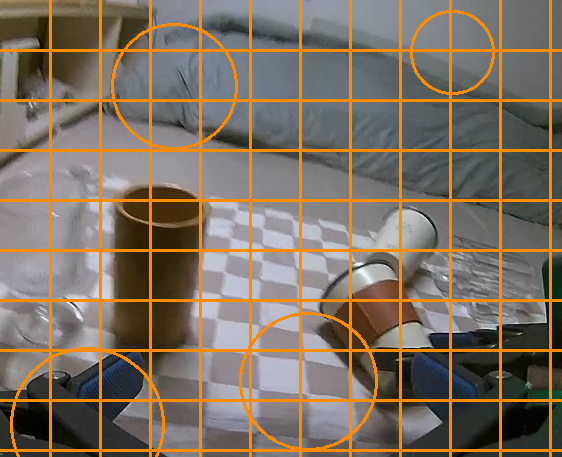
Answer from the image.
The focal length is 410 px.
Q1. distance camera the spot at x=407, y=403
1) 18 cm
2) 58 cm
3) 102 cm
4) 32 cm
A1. 4

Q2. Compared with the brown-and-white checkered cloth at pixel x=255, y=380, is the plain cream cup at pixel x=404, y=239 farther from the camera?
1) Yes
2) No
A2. 1

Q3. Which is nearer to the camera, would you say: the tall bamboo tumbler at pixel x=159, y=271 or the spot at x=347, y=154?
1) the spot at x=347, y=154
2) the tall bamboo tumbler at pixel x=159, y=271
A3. 2

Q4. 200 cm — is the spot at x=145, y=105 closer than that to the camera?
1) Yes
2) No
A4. 1

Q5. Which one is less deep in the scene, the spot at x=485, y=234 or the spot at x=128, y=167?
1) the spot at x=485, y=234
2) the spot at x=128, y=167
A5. 2

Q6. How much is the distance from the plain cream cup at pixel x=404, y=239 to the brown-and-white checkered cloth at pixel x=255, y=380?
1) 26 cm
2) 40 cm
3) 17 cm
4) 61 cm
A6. 1

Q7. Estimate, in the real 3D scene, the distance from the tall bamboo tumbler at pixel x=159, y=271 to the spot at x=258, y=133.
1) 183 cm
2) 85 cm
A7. 2

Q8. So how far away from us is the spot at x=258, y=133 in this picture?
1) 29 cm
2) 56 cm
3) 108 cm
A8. 3

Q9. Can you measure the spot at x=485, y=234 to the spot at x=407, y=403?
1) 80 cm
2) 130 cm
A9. 1

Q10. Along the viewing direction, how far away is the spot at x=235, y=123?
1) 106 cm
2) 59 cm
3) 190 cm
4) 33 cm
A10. 1

